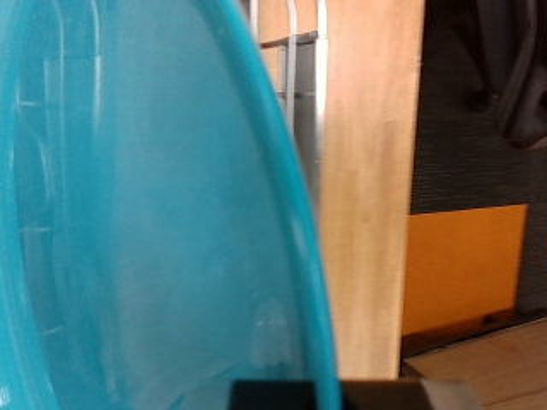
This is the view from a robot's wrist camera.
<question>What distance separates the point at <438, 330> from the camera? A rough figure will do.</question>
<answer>1.6 m</answer>
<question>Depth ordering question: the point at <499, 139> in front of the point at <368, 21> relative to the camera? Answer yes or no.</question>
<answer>no</answer>
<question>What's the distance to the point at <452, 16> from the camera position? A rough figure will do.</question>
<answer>1.3 m</answer>
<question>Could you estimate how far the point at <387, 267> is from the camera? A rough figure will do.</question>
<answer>0.5 m</answer>
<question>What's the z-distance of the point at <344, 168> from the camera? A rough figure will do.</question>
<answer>0.5 m</answer>
